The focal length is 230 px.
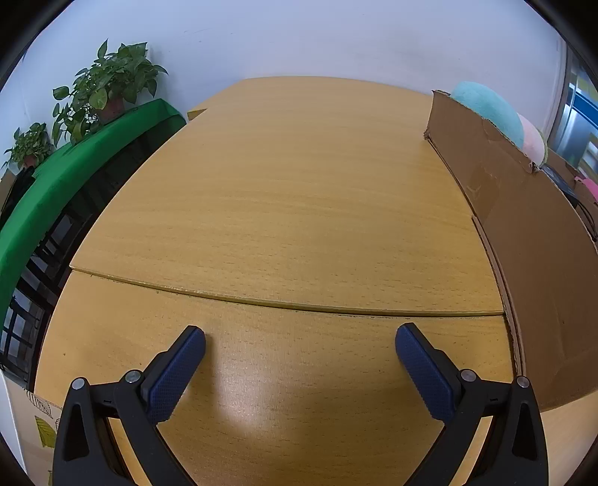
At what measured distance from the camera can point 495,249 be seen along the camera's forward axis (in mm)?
135

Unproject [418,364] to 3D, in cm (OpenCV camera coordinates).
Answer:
(5.1, 4.5, 8.3)

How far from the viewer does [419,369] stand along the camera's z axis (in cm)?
8.0

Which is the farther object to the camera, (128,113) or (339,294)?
(128,113)

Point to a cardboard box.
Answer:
(523,232)

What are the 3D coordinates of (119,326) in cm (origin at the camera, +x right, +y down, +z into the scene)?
(-12.0, 4.4, 11.4)

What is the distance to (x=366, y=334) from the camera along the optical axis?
0.376 feet

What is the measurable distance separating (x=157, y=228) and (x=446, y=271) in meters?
0.224

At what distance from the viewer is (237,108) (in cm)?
34.3

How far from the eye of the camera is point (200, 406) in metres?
0.092

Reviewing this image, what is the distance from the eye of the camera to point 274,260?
0.144 m

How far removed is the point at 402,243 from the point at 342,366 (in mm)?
94

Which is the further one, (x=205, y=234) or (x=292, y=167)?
(x=292, y=167)

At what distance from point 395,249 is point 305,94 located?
422 millimetres

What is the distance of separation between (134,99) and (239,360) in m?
0.969

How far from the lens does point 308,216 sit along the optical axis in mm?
166

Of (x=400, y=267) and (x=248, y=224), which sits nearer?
(x=400, y=267)

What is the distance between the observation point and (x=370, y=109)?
338 mm
